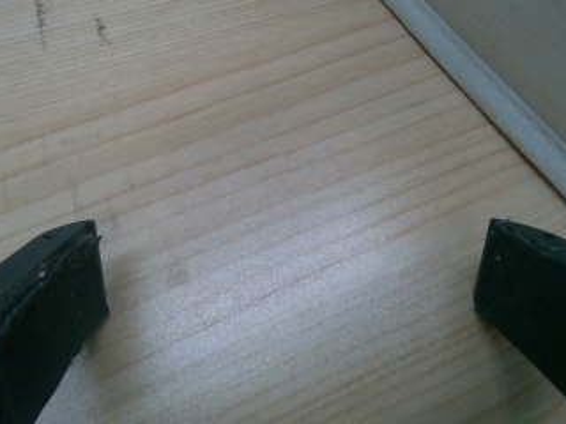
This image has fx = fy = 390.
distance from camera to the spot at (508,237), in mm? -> 85 millimetres.
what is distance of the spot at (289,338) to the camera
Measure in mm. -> 104 millimetres.
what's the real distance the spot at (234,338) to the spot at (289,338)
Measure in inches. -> 0.6 inches.
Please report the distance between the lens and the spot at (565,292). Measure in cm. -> 7.4 centimetres.
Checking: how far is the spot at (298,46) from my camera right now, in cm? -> 14.6 centimetres.
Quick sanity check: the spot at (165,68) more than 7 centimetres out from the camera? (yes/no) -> Yes.
